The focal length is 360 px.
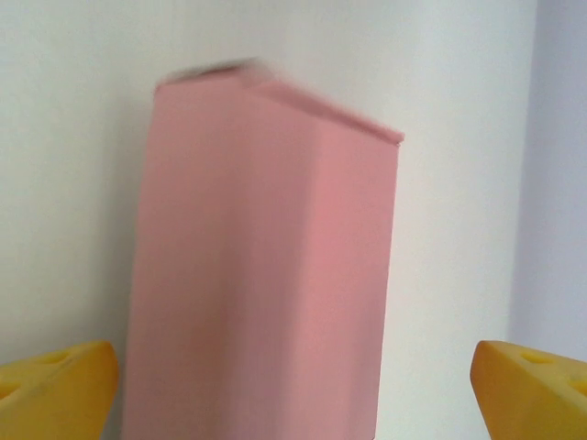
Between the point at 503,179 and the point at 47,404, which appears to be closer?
the point at 47,404

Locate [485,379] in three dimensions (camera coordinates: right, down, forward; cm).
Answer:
(4.8, 4.0, 8.9)

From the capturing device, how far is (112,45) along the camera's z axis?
0.372ft

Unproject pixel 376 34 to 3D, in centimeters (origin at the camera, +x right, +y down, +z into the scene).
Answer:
(4.9, -11.1, 21.4)

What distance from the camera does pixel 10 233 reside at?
0.322ft

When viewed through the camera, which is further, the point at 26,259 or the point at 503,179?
the point at 503,179

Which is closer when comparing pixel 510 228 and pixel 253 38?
pixel 253 38

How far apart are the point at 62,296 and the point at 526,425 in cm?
12.6

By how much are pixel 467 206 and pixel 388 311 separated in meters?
0.151

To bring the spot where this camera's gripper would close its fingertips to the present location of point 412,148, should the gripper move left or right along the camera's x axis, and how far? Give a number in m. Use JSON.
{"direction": "right", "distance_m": 0.082}

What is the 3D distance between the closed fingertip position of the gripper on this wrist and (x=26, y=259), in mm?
82

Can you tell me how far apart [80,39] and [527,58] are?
50.6 centimetres

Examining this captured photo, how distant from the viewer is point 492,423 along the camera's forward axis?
87 mm

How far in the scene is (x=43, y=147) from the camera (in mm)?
102

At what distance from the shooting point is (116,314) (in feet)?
0.392

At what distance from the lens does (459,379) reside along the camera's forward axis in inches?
13.84

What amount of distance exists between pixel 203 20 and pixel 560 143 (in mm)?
529

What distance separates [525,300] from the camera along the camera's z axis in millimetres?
499

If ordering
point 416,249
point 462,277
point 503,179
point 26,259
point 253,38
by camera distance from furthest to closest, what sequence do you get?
point 503,179 > point 462,277 > point 416,249 > point 253,38 > point 26,259

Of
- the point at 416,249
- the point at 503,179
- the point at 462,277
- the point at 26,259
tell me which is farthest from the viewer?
the point at 503,179

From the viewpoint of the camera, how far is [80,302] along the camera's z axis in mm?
112

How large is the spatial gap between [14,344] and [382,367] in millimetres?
210

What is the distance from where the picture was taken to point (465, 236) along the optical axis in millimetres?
334

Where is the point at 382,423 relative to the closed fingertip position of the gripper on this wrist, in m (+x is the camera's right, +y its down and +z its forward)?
(0.060, 0.107, 0.155)

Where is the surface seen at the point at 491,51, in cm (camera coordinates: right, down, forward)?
(19.4, -16.6, 35.1)

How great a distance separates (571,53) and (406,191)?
0.425 m

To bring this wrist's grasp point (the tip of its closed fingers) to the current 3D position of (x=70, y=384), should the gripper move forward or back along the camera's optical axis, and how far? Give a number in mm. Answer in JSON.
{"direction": "back", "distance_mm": 19}
